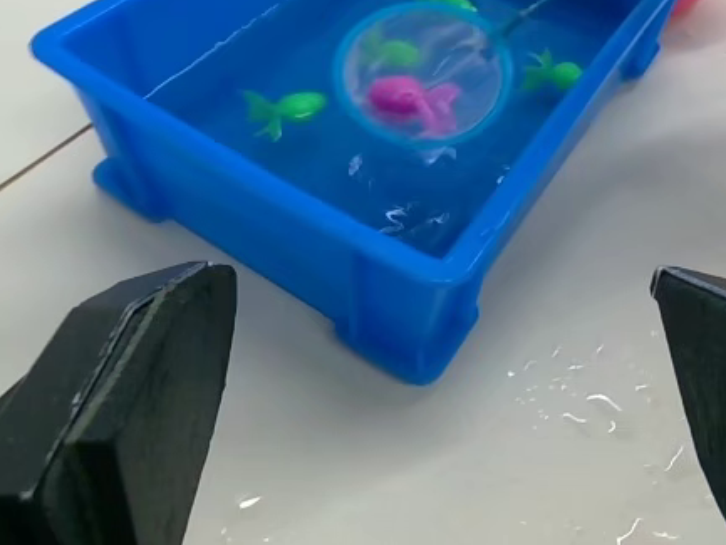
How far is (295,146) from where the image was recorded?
292 millimetres

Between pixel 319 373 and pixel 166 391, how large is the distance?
0.178m

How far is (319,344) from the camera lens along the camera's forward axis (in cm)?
25.4

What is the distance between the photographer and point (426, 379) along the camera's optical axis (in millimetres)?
244

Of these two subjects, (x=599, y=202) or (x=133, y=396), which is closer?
(x=133, y=396)

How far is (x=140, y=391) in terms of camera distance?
0.065 m

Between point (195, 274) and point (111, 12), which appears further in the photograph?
point (111, 12)

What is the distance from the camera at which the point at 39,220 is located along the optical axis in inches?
11.16

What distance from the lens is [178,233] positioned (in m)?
0.279

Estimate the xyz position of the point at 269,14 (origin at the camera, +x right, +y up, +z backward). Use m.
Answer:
(-0.045, 0.123, -0.314)

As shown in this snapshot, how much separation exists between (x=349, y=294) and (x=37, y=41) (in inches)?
5.70

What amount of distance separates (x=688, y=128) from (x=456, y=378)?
8.08 inches

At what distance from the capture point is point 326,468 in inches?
9.06

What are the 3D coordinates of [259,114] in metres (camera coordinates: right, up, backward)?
(-0.047, 0.071, -0.302)

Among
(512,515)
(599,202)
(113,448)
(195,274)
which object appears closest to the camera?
(113,448)

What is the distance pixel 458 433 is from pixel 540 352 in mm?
48

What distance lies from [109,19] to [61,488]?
23.8 cm

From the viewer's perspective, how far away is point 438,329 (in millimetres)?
226

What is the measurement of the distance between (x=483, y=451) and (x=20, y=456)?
198 millimetres

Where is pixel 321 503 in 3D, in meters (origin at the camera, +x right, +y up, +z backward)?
(-0.014, -0.077, -0.223)

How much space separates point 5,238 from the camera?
27.9 cm

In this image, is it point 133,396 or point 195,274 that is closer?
point 133,396

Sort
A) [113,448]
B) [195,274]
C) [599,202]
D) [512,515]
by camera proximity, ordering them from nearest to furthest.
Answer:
[113,448] → [195,274] → [512,515] → [599,202]
